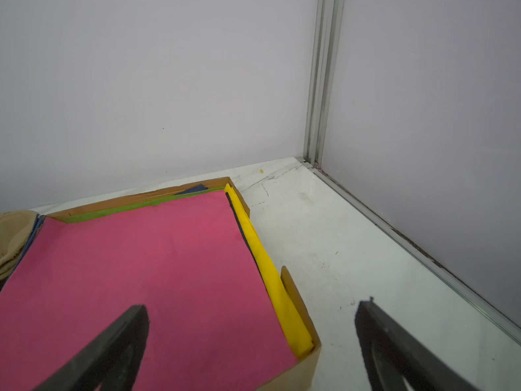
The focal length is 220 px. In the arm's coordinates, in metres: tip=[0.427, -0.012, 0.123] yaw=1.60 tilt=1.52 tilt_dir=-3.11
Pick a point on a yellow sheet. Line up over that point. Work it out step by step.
Yellow sheet: at (293, 327)
Where the gripper would land: (254, 382)
Gap right in the picture ≈ 0.027 m
Gap up in the picture ≈ 0.029 m
Picture right, in the arm's axes = (cos(yaw), sin(yaw)) = (cos(1.60), sin(1.60)) = (-0.029, 1.000)
Picture up, in the arm's axes = (-sin(yaw), cos(yaw)) = (-1.000, -0.029)
Move = gap right · picture right + gap up · picture up = 0.027 · (-0.029, 1.000) + 0.029 · (-1.000, -0.029) = (-0.030, 0.026) m
Target = tip + move = (0.427, -0.012) + (-0.030, 0.026) = (0.397, 0.014) m
Distance to move = √((-0.030)² + 0.026²) = 0.040 m
Already lined up (within 0.02 m)? 0.040 ≥ 0.02, so no
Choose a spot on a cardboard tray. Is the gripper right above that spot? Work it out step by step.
Cardboard tray: at (296, 379)
Where the gripper would land: (254, 382)
Gap right in the picture ≈ 0.025 m
Gap up in the picture ≈ 0.006 m
Picture right, in the arm's axes = (cos(yaw), sin(yaw)) = (cos(1.60), sin(1.60)) = (-0.029, 1.000)
Picture up, in the arm's axes = (-sin(yaw), cos(yaw)) = (-1.000, -0.029)
Move = gap right · picture right + gap up · picture up = 0.025 · (-0.029, 1.000) + 0.006 · (-1.000, -0.029) = (-0.007, 0.025) m
Target = tip + move = (0.427, -0.012) + (-0.007, 0.025) = (0.420, 0.013) m
Distance to move = √((-0.007)² + 0.025²) = 0.026 m
Lined up (within 0.02 m)? 0.026 ≥ 0.02, so no
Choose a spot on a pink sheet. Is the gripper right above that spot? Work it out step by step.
Pink sheet: at (166, 257)
Where the gripper would land: (254, 382)
Gap right in the picture ≈ -0.077 m
Gap up in the picture ≈ 0.082 m
Picture right, in the arm's axes = (cos(yaw), sin(yaw)) = (cos(1.60), sin(1.60)) = (-0.029, 1.000)
Picture up, in the arm's axes = (-sin(yaw), cos(yaw)) = (-1.000, -0.029)
Move = gap right · picture right + gap up · picture up = -0.077 · (-0.029, 1.000) + 0.082 · (-1.000, -0.029) = (-0.080, -0.079) m
Target = tip + move = (0.427, -0.012) + (-0.080, -0.079) = (0.347, -0.091) m
Distance to move = √((-0.080)² + (-0.079)²) = 0.112 m
Lined up (within 0.02 m)? 0.112 ≥ 0.02, so no
